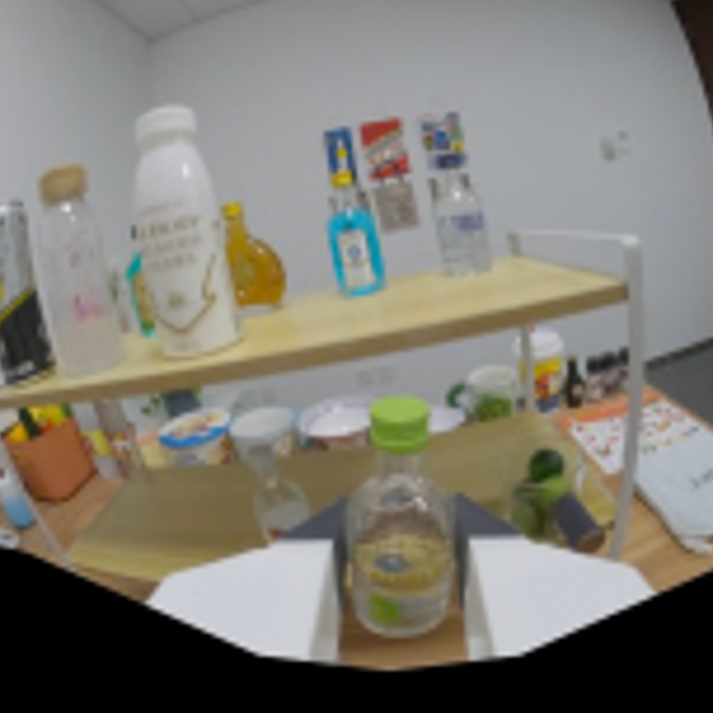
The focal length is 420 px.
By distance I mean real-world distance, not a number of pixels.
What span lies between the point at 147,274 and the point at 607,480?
0.574 m

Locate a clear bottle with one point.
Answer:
[462,222]

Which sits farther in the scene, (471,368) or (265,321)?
(471,368)

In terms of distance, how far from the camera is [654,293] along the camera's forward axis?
1967mm

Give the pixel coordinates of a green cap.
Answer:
[401, 424]

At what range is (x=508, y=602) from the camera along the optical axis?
0.066m

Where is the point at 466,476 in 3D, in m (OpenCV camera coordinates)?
(0.093, 0.107, 0.339)

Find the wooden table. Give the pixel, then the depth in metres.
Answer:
[171,523], 0.343 metres

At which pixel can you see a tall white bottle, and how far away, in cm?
[185, 232], 20.0 cm

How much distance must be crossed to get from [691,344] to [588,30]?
6.984 feet

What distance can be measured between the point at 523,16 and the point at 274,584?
2566 mm

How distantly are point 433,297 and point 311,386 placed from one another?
197.2 centimetres

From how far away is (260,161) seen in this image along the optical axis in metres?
1.853

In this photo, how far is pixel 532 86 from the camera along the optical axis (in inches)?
65.56

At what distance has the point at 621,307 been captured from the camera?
2.013m

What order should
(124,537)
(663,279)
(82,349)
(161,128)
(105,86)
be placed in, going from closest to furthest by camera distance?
(161,128) < (82,349) < (124,537) < (105,86) < (663,279)

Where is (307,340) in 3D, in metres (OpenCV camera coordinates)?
(-0.025, -0.008, 0.210)

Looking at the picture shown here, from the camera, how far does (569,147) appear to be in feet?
5.752

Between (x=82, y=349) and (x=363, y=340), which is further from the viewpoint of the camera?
(x=82, y=349)

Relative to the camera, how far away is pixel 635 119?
5.451 ft

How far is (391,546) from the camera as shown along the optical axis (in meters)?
0.106

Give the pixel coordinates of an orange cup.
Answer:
[53,457]

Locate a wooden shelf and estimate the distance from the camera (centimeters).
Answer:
(452, 311), 20.1 centimeters
